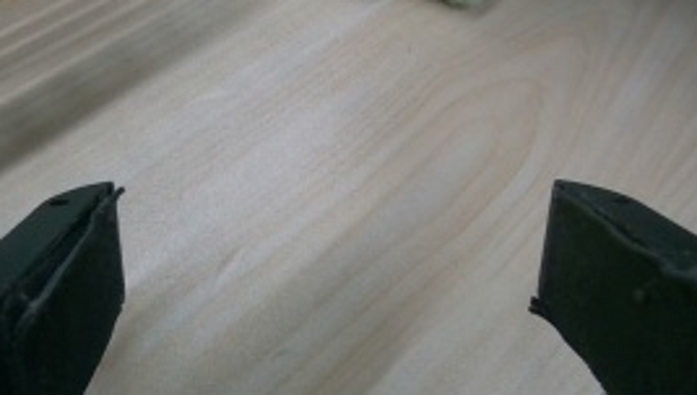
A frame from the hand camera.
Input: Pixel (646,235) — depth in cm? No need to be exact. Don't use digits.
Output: Eight centimetres
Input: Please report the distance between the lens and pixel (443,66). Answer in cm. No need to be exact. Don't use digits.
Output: Sixteen centimetres
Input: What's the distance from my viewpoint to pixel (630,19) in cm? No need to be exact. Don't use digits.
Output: Twenty centimetres
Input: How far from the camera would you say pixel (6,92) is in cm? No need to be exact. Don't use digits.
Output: Twelve centimetres
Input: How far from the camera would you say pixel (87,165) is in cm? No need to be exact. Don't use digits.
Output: Twelve centimetres
